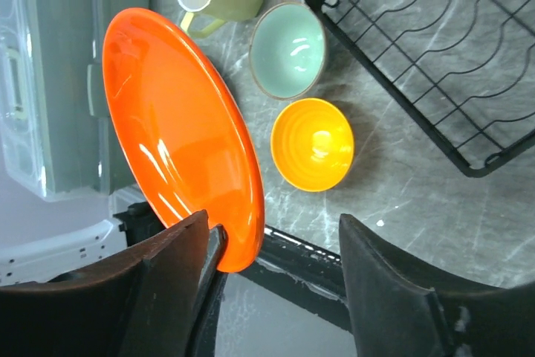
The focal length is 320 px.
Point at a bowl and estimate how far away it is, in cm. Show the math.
Pixel: (312, 145)
Endpoints: (312, 98), (312, 191)
Span in pixels = 191 - 98 = 93 px
Real span ≈ 12.6 cm
Depth = focal length × real span / span in pixels = 320 × 12.6 / 93 = 43.4 cm
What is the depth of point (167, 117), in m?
0.20
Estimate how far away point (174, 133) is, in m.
0.20
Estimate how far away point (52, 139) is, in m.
0.55
